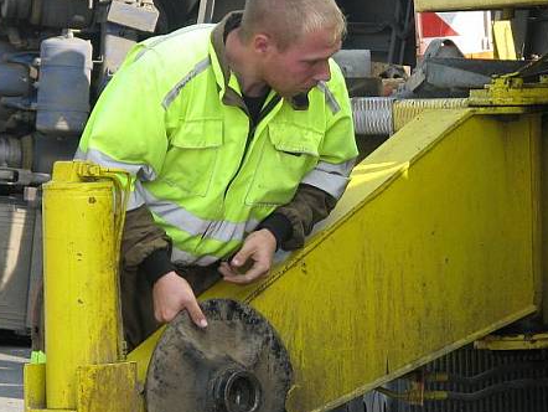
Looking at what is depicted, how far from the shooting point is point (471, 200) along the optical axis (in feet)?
33.7

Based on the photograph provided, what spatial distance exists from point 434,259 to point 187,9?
60.8 feet

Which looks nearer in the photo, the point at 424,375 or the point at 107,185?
the point at 107,185

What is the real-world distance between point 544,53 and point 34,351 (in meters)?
3.45

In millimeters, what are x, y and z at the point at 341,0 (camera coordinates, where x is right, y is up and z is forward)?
(437, 1328, 26908)

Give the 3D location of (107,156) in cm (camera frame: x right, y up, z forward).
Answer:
(-37, 11, 922)

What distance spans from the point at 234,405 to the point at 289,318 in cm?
52

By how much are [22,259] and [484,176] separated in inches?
622

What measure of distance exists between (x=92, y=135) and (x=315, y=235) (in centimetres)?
70

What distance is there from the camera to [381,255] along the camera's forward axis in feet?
32.6

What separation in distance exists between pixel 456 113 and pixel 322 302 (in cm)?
89

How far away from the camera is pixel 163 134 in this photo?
368 inches

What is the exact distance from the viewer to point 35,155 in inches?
1077

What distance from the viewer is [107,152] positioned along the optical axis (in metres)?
9.22

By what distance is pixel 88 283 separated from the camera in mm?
8821

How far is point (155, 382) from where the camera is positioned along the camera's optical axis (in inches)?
355

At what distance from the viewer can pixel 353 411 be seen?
505 inches

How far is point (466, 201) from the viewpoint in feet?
33.6

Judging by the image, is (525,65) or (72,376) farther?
(525,65)

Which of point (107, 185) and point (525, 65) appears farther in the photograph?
point (525, 65)

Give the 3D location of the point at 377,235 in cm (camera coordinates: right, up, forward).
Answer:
(25, -7, 992)
